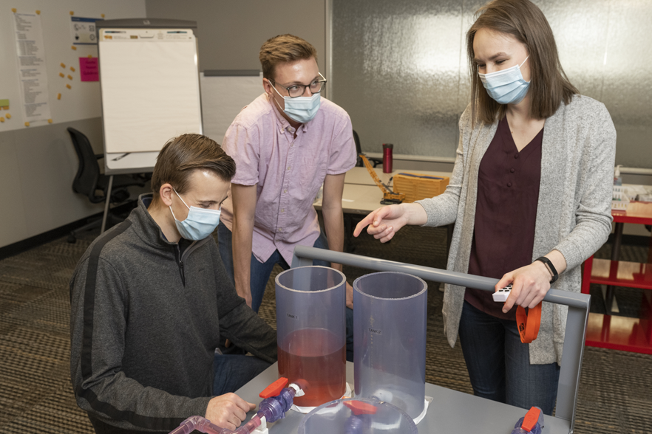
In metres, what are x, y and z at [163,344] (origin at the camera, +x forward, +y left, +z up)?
(1.26, 0.37, -0.29)

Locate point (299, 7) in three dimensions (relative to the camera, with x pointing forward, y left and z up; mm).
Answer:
(4822, 232, 1867)

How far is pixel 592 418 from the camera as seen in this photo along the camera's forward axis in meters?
2.19

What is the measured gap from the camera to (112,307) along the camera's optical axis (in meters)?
1.15

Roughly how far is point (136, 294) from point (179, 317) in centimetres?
12

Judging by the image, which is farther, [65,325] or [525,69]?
[65,325]

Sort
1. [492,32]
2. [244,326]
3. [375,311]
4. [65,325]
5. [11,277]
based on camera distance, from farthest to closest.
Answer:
[11,277], [65,325], [244,326], [492,32], [375,311]

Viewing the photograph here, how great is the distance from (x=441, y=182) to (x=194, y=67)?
6.73 ft

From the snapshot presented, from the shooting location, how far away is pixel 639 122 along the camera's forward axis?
423 centimetres

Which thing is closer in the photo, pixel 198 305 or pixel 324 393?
pixel 324 393

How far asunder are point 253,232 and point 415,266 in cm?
87

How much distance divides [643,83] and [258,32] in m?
3.25

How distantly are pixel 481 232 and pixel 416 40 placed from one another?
3.76 metres

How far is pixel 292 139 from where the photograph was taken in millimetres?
1783

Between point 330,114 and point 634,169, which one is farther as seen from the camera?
point 634,169

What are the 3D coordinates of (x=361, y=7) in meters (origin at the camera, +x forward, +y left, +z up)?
(4.77, -0.32, 1.84)

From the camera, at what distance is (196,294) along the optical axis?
1.32m

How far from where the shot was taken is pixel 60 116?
4368 mm

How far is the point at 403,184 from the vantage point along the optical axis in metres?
3.05

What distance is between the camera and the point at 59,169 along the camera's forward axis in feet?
14.5

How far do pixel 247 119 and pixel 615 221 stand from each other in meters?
1.93

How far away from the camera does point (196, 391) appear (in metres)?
1.35

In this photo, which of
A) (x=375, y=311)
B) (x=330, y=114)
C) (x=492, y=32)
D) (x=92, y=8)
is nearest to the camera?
(x=375, y=311)
